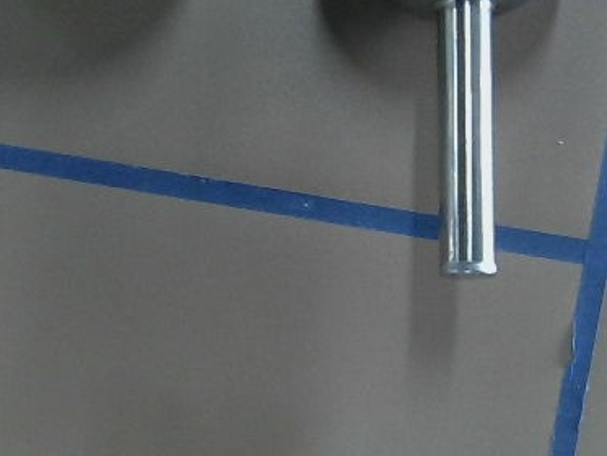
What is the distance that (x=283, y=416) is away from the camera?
0.992 feet

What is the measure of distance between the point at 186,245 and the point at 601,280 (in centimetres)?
16.8

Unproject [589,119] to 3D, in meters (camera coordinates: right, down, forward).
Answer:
(0.114, -0.043, 0.302)

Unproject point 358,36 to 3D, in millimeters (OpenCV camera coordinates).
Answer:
(22, -77, 310)

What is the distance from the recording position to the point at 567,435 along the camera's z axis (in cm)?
29.5

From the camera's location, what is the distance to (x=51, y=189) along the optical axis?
31.3 cm

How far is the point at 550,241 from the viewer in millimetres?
300

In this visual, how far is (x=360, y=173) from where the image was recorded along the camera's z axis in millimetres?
306

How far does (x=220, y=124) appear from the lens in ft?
1.019

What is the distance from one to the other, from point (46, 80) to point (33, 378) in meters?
0.122

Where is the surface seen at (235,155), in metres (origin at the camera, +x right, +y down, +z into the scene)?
(-0.028, -0.029, 0.310)

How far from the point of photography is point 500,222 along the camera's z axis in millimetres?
301

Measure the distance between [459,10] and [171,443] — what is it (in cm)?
19.9

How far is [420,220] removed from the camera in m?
0.304

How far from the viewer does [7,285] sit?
0.312m

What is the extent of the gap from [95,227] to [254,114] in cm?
8.0

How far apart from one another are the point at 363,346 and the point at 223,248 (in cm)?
6.9

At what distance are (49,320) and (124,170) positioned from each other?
0.226ft
